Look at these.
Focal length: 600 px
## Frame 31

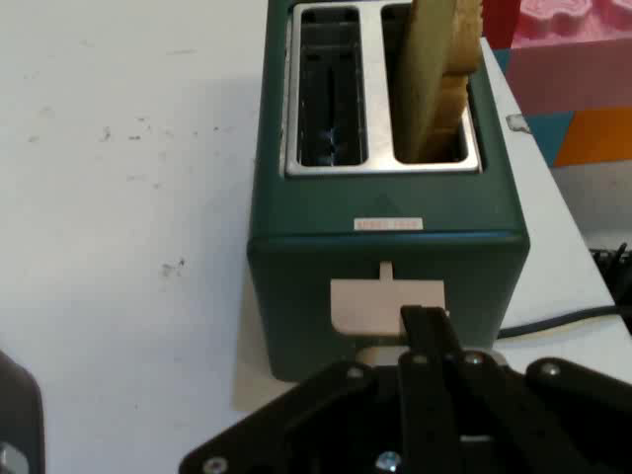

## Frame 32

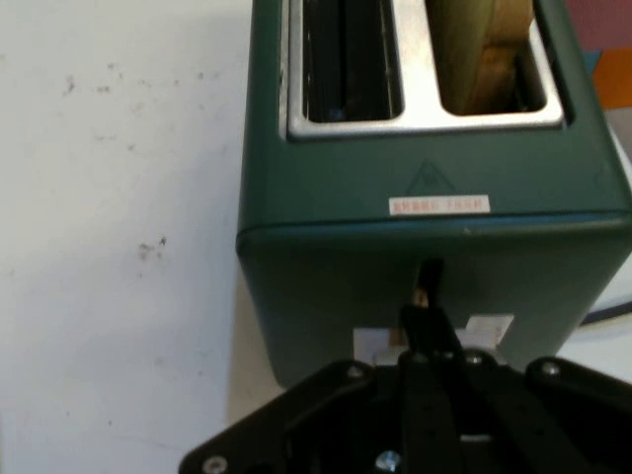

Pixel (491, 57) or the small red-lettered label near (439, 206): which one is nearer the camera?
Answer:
the small red-lettered label near (439, 206)
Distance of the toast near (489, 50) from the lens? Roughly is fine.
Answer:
9 in, roughly.
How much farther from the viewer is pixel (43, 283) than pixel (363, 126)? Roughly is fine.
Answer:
Around 6 in, I think.
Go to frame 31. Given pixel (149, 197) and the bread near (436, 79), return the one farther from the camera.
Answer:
pixel (149, 197)
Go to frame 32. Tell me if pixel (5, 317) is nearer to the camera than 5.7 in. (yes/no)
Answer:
No
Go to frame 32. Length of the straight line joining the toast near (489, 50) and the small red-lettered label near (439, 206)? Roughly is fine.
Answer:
Roughly 3 in.
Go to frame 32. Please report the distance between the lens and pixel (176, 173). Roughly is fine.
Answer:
Roughly 16 in from the viewpoint.
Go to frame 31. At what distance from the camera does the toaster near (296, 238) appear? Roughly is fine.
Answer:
Depth: 10 in.
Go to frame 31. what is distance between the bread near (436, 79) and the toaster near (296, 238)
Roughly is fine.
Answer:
Somewhere around 4 in.
